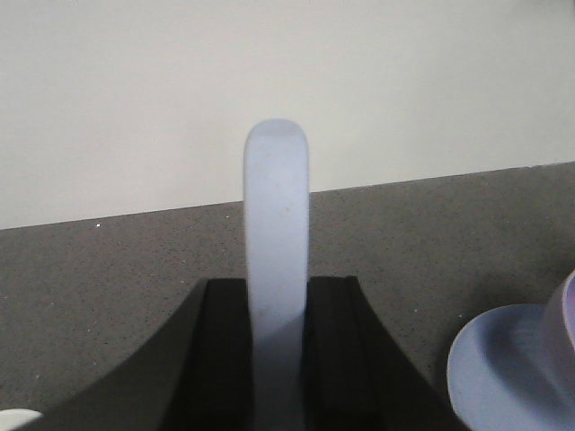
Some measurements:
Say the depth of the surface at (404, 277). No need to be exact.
54cm.
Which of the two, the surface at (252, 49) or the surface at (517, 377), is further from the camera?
The surface at (252, 49).
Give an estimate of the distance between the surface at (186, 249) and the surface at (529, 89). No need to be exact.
55cm.
